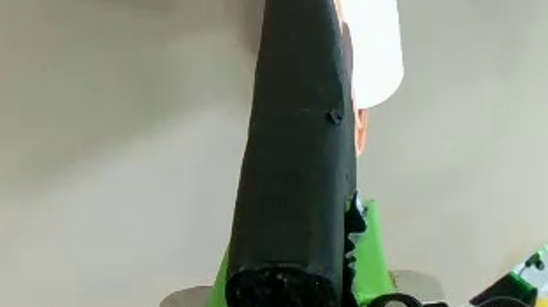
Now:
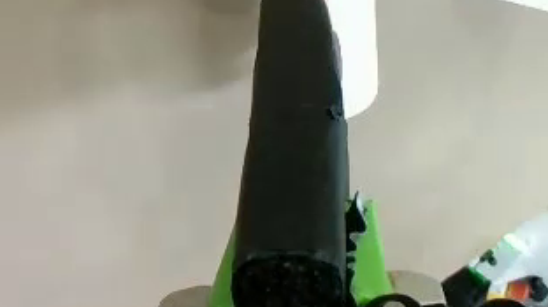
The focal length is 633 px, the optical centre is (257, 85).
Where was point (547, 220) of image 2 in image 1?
out of view
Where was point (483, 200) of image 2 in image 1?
[514, 205]
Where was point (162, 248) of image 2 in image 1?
[49, 287]
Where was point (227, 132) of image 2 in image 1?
[112, 139]
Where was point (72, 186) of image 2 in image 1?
out of view
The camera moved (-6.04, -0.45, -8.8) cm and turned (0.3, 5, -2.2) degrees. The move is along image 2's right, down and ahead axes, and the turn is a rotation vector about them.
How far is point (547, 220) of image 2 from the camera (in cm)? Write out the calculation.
In image 1: out of view, so can't triangulate
Depth by eye ≈ 106.4 cm
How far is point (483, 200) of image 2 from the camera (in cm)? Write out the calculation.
In image 1: (514, 205)
Lens distortion: too large to triangulate
Depth by eye ≈ 62.4 cm
